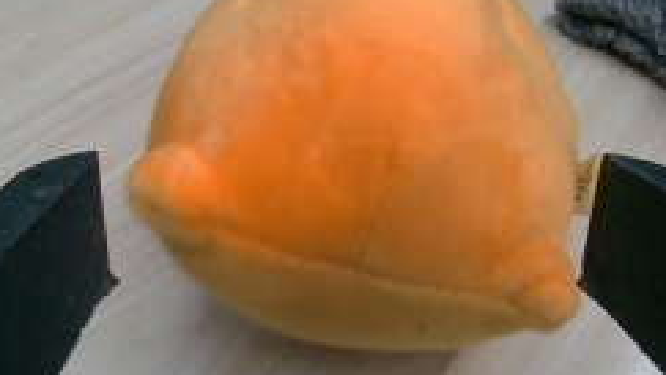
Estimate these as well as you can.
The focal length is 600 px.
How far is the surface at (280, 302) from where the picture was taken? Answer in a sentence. The surface at (280, 302) sits about 127 mm away.
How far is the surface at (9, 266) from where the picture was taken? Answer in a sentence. The surface at (9, 266) sits about 67 mm away.
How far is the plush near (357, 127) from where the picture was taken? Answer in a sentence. The plush near (357, 127) sits about 95 mm away.
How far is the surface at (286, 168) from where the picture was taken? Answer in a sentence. The surface at (286, 168) sits about 96 mm away.
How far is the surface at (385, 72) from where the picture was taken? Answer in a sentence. The surface at (385, 72) sits about 95 mm away.
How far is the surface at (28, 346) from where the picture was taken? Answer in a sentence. The surface at (28, 346) sits about 73 mm away.
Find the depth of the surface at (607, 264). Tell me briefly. Maybe 101 mm.
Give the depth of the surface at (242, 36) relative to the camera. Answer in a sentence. The camera is 108 mm from the surface at (242, 36).
